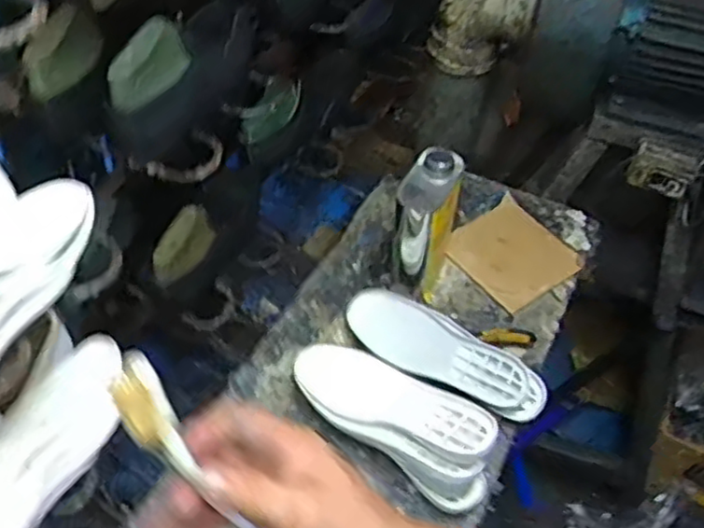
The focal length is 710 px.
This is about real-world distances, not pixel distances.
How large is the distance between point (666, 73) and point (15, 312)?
0.85 metres

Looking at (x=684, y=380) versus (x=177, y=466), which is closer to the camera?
(x=177, y=466)

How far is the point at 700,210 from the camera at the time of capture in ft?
3.35

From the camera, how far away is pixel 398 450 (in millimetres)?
782

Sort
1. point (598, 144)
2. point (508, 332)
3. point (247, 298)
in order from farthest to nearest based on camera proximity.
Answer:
1. point (247, 298)
2. point (598, 144)
3. point (508, 332)

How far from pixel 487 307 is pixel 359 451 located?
0.28 m

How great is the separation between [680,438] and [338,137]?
0.98 metres

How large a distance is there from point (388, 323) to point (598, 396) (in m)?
0.88

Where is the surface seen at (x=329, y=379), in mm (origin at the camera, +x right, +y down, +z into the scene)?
(-27, 137, 837)

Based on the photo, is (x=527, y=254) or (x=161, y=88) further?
(x=527, y=254)

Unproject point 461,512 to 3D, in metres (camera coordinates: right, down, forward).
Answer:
(0.120, 0.272, 0.770)

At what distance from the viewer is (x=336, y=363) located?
0.86m

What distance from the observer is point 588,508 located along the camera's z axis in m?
1.44

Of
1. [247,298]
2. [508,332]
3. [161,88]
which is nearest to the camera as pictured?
[161,88]

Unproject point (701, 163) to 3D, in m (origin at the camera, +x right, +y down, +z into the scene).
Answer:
(0.499, -0.143, 1.006)

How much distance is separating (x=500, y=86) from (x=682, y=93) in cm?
30.0

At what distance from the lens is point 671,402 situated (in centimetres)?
140.9

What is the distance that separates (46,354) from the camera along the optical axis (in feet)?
2.72

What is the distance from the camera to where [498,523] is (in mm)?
1418

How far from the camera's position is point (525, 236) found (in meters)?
1.01

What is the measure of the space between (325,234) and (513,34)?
846mm

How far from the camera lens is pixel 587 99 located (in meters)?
1.04

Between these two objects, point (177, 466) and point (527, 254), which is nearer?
point (177, 466)
